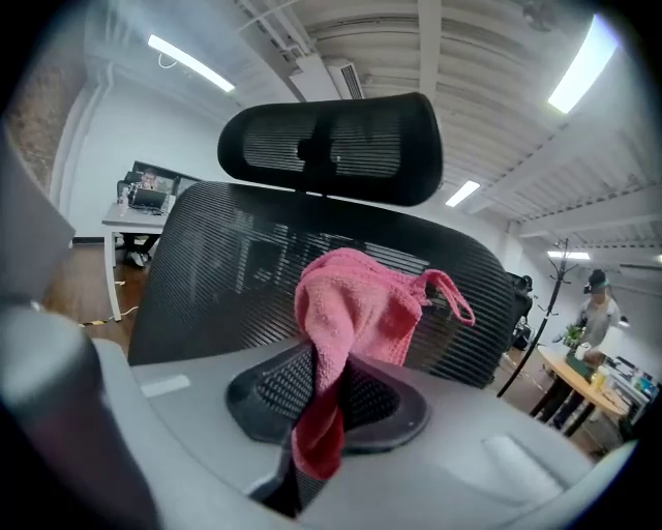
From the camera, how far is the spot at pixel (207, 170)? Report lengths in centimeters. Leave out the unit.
231.4
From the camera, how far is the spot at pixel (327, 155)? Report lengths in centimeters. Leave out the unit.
17.0
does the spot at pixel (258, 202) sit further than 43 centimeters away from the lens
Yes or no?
No.
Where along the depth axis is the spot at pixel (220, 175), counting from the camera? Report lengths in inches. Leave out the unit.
102.6
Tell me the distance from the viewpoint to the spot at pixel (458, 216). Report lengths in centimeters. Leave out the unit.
310.3
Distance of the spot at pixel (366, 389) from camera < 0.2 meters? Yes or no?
Yes.
